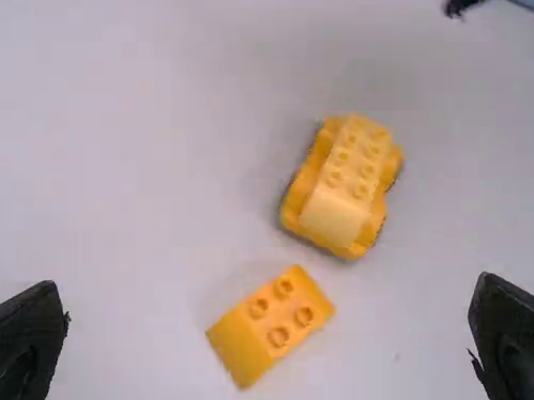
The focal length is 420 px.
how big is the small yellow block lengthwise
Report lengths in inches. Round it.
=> approx. 2 inches
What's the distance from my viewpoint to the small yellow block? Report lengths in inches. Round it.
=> approx. 8 inches
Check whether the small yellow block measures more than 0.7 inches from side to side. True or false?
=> true
